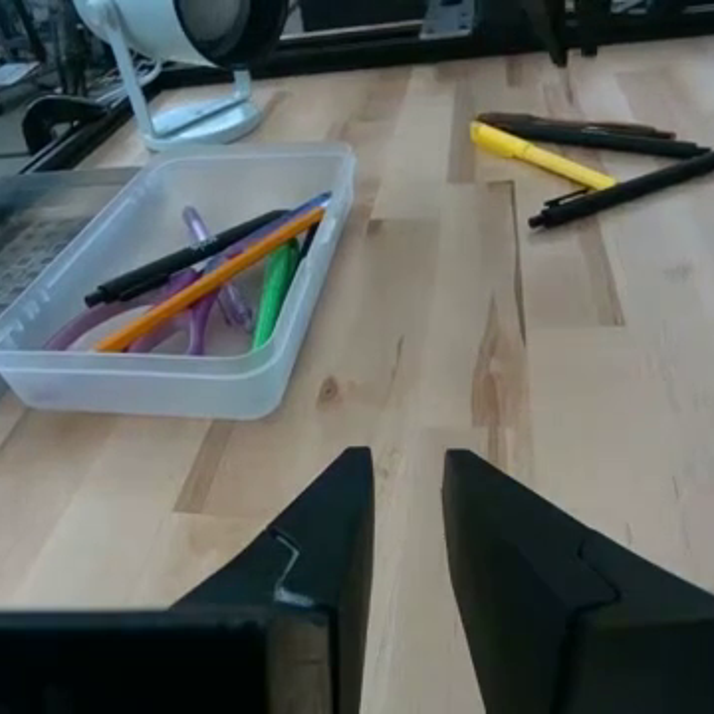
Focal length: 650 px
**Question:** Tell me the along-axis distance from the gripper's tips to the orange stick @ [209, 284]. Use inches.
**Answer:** Looks like 8.2 in.

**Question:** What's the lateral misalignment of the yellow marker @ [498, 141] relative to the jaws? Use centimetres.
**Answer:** Approximately 9.1 cm right.

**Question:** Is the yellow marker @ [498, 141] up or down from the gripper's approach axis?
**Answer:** Shift up.

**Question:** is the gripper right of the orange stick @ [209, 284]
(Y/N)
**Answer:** Y

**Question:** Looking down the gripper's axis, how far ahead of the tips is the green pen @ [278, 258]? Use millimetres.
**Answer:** The green pen @ [278, 258] is 238 mm ahead.

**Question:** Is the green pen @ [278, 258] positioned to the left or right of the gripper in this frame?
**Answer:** From what I can see, left.

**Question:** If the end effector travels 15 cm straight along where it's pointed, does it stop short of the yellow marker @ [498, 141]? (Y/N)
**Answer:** Y

